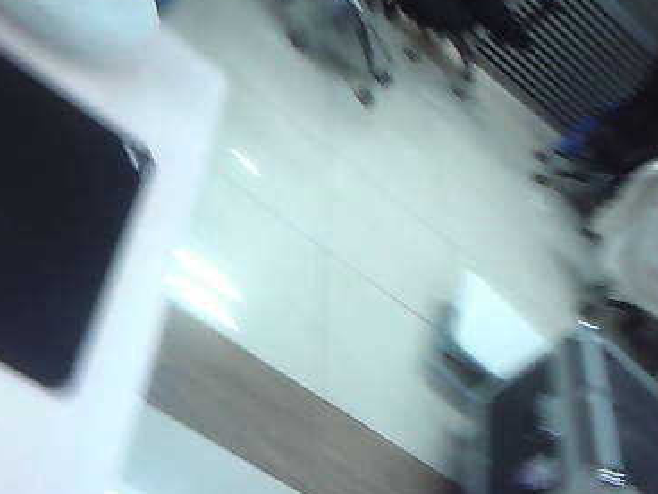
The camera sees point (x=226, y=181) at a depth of 2.3 m.
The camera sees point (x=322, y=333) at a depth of 2.2 m.
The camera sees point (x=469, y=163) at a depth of 3.9 m.
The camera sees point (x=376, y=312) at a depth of 2.4 m.
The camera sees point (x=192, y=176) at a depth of 0.8 m.
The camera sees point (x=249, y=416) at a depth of 1.7 m.
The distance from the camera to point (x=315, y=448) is 1.8 m.
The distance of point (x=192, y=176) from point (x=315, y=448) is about 1.1 m.
